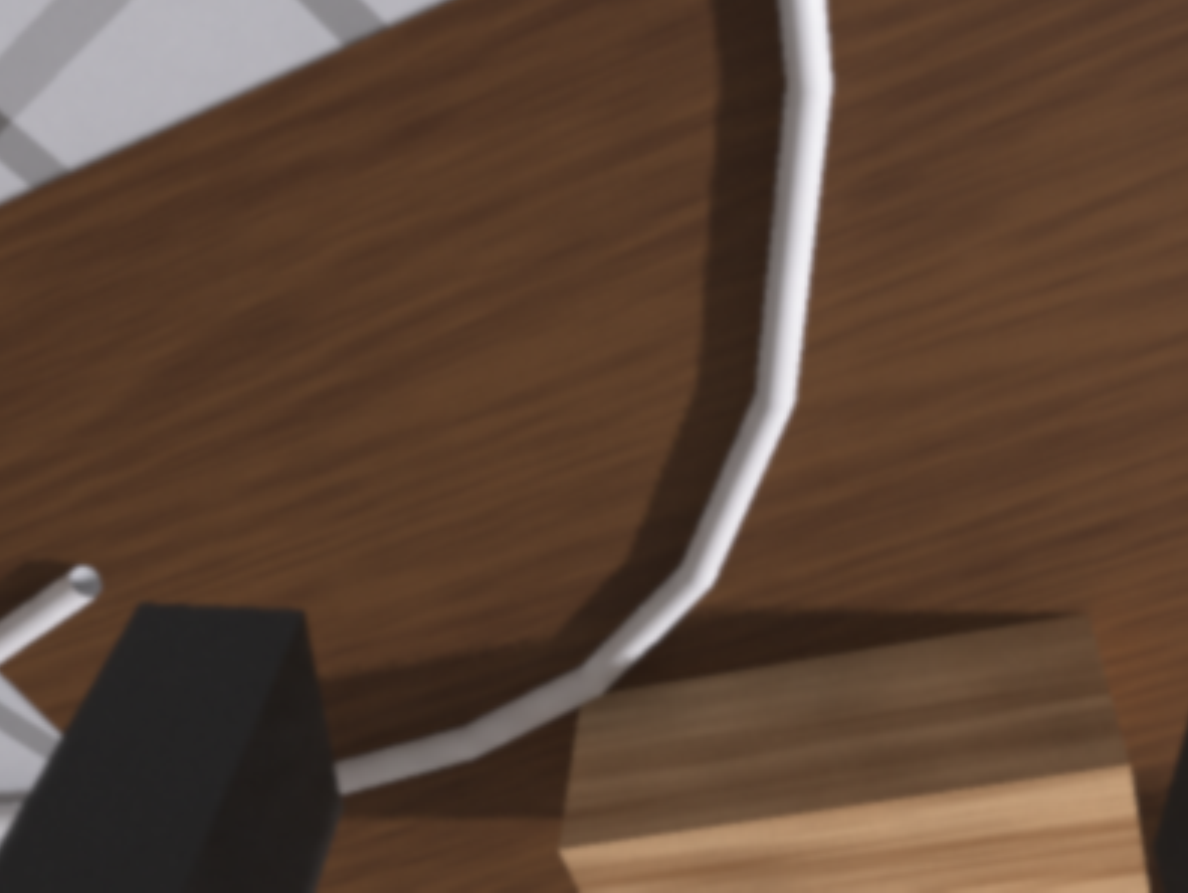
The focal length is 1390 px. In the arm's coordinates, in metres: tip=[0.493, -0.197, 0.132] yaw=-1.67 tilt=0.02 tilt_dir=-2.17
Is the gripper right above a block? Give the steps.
Block: pixel (863, 773)
Spot straight below the gripper: (757, 229)
Error right in the image ≈ 0.019 m
Error up in the image ≈ -0.077 m
Image right, in the arm's axes = (cos(yaw), sin(yaw)) = (cos(-1.67), sin(-1.67)) = (-0.099, -0.995)
Image up, in the arm's axes = (-sin(yaw), cos(yaw)) = (0.995, -0.099)
Move = error right × image right + error up × image up = 0.019 × (-0.099, -0.995) + (-0.077) × (0.995, -0.099) = (-0.078, -0.011) m
Goal = tip + move = (0.493, -0.197) + (-0.078, -0.011) = (0.415, -0.208) m
Length of the move = √((-0.078)² + (-0.011)²) = 0.079 m
Lined up (within 0.02 m)? 0.079 ≥ 0.02, so no
